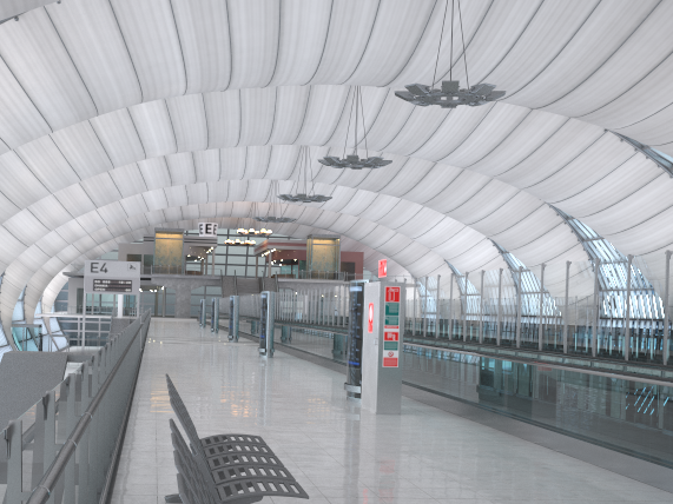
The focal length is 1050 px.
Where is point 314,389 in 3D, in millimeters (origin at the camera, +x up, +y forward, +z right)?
(-2421, 18353, -396)

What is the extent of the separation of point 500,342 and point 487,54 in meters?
28.8

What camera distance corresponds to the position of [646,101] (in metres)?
47.0

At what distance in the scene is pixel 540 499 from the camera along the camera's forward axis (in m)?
8.04

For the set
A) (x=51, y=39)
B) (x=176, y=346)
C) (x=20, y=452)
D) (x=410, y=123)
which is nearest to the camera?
(x=20, y=452)

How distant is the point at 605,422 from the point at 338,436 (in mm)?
2938

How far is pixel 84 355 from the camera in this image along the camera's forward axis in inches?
1083

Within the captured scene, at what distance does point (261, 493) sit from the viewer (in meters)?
5.20

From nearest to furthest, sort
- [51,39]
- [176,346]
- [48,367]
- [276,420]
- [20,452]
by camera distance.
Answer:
[20,452], [276,420], [48,367], [176,346], [51,39]

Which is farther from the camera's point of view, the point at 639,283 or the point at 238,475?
the point at 639,283

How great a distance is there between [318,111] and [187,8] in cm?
2167

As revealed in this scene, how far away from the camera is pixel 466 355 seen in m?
14.6

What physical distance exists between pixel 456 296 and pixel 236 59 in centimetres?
2552

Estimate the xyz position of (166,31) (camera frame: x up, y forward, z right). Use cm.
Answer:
(858, 4068, -660)

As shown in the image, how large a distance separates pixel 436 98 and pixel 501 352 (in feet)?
76.6

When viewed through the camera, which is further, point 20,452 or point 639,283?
point 639,283

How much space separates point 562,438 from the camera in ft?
35.7

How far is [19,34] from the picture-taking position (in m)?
38.4

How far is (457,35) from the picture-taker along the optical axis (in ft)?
143

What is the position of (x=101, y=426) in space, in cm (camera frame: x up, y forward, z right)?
(-127, 747, -171)

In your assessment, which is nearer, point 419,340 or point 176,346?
point 419,340

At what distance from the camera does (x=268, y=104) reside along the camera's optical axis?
59786 millimetres

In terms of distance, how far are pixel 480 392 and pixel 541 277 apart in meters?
2.86
